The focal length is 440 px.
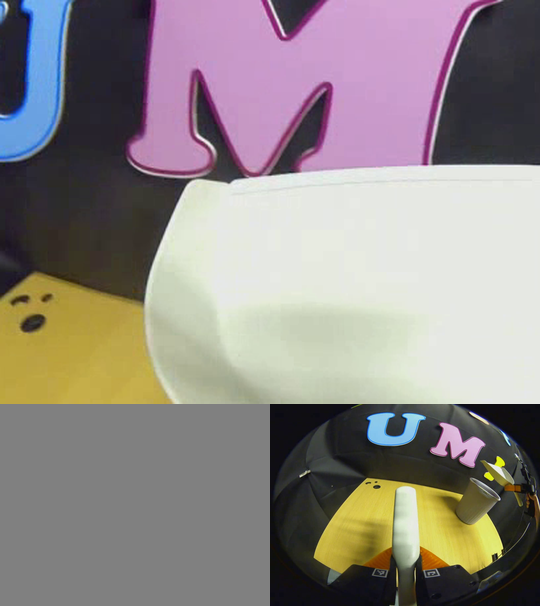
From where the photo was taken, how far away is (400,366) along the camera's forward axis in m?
0.14

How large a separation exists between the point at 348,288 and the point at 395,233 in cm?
3.2

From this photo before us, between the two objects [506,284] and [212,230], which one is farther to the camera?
[212,230]

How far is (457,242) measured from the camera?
155 mm

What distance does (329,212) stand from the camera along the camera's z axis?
18.5 cm

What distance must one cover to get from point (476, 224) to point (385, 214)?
0.04 m

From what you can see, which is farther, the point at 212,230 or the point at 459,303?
the point at 212,230

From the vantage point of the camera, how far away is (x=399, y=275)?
15.8 centimetres

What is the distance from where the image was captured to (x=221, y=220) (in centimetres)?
20.2

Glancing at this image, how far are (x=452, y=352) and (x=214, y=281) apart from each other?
4.17 inches

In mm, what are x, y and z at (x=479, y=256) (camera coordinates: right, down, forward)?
(81, 23, 149)

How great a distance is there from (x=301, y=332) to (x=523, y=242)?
3.89 inches

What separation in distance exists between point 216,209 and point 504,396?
0.510 feet

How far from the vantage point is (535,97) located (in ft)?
0.82

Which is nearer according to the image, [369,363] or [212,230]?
[369,363]

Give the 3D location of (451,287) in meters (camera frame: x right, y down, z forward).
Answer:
(0.068, 0.036, 0.147)

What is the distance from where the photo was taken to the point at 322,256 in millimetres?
175

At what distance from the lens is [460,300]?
14.3 cm

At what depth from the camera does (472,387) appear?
0.399 feet

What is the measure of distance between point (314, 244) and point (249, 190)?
48 millimetres

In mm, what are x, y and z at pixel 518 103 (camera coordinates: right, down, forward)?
(165, -88, 258)
